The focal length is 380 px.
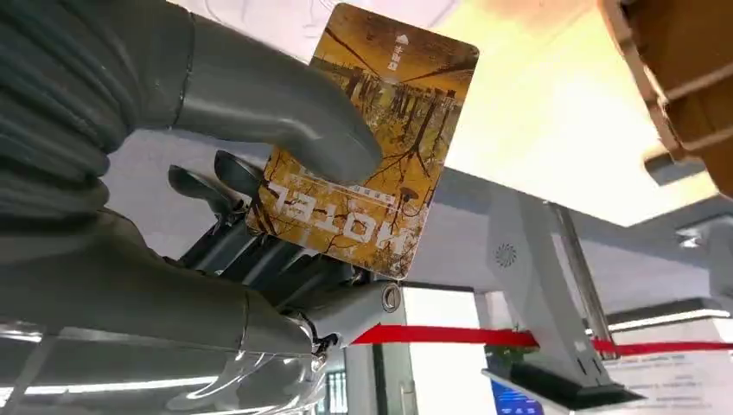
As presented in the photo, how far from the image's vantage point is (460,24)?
0.227m

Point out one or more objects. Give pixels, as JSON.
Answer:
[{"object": "held card", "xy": [399, 134]}]
